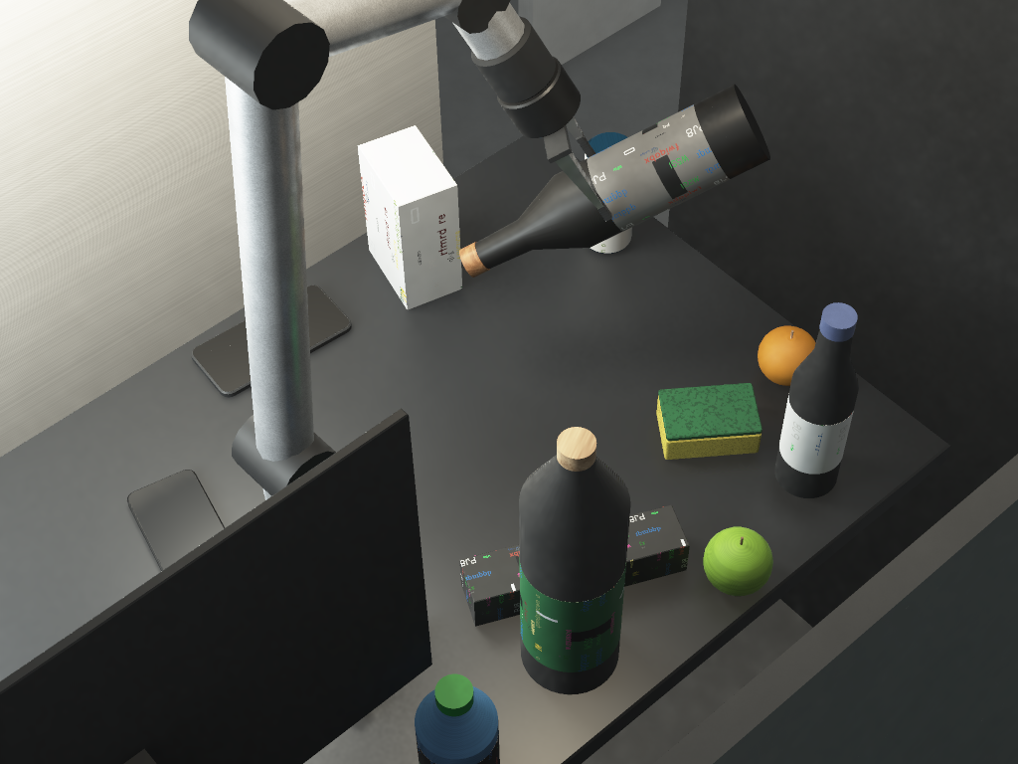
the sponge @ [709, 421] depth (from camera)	1.62 metres
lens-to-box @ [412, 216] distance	1.66 metres
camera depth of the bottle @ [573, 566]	1.32 metres
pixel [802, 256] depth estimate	2.11 metres
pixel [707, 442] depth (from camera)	1.62 metres
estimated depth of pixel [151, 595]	1.05 metres
